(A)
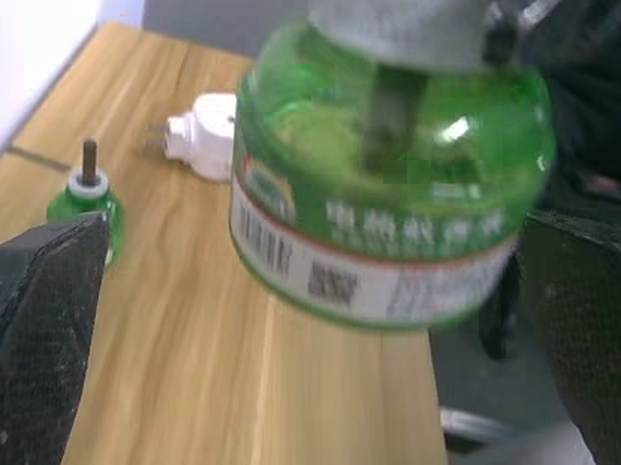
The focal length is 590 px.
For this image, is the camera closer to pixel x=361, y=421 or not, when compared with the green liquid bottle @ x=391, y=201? no
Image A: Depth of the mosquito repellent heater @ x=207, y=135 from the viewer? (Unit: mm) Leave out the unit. 396
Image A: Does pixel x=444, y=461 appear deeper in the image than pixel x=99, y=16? no
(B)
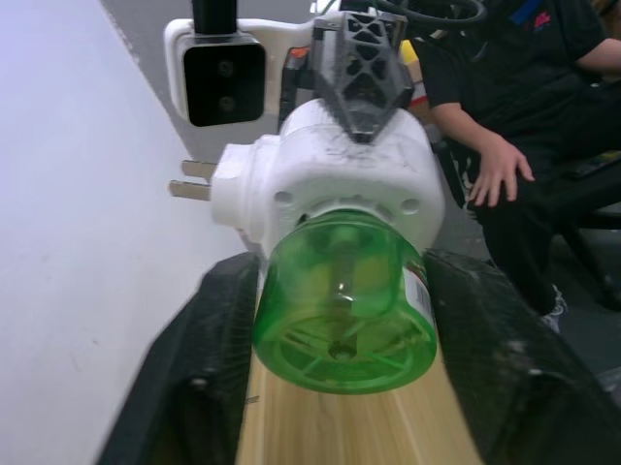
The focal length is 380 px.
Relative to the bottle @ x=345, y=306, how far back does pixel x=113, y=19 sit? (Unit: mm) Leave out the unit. 508
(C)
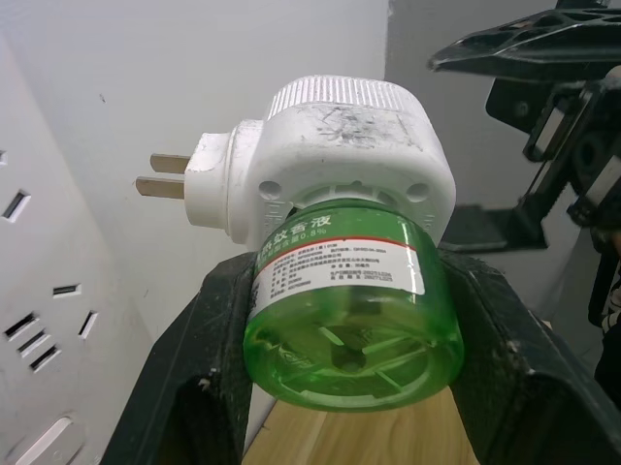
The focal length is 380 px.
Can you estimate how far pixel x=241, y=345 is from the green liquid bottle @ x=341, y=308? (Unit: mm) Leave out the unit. 21
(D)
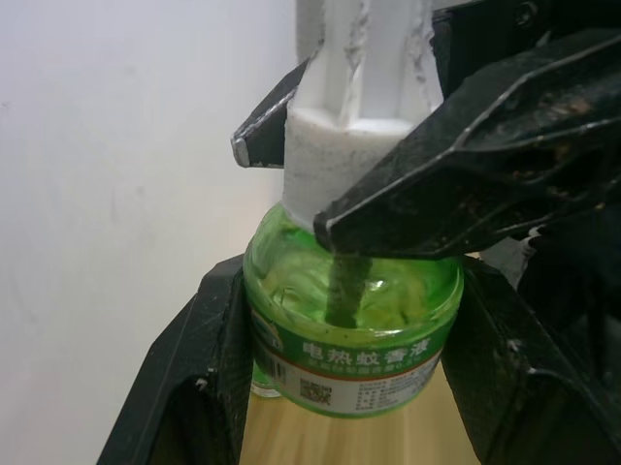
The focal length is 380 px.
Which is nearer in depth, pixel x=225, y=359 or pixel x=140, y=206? pixel x=225, y=359
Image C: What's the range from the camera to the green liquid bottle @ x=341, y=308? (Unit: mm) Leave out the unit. 62
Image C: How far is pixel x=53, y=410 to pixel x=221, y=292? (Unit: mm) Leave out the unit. 127
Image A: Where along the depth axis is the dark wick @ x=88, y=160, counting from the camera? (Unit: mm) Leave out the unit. 302
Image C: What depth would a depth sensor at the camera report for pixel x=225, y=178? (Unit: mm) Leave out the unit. 96
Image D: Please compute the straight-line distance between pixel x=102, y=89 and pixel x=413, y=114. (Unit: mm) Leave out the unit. 227
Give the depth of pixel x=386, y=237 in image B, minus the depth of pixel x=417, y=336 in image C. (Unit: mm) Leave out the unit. 25
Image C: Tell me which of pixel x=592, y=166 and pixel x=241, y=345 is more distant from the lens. pixel x=592, y=166
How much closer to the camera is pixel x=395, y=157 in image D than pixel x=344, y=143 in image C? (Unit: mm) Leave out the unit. 26
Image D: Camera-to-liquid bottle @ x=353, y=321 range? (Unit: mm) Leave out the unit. 62
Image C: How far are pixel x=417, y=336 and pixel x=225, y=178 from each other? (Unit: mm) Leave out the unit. 59
